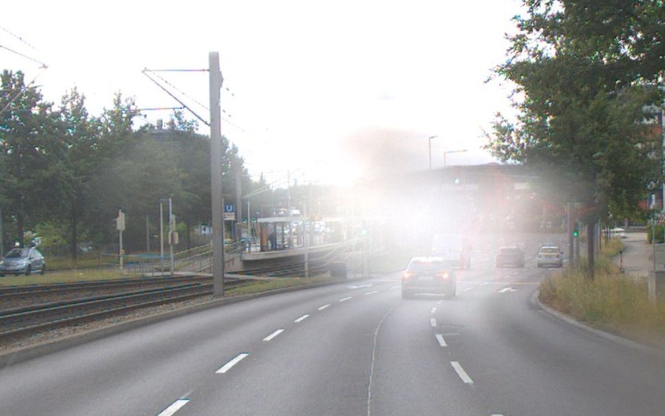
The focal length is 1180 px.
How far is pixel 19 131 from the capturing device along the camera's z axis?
78.8 metres

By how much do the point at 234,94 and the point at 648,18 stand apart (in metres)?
21.2

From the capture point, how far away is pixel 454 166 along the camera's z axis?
6406 centimetres

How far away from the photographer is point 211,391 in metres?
13.3

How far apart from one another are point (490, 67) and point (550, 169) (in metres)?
14.8

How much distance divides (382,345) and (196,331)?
4.81 meters

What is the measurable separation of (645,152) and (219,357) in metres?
21.7

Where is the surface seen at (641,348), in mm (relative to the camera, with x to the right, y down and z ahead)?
(5185, 2256, 19700)

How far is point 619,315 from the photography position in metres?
24.4

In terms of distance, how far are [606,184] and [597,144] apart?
129 centimetres

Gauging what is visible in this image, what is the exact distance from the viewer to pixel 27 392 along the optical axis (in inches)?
519

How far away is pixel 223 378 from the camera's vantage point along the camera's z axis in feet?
48.4

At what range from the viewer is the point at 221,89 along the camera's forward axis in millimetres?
39028

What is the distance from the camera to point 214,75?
3888cm

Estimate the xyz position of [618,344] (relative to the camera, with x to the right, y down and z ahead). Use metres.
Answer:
(5.17, 2.34, 21.20)

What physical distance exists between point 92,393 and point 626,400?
5.85 m

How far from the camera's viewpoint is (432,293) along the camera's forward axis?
4052 cm

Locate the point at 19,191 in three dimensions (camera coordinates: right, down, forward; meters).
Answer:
(-20.26, -0.99, 77.15)
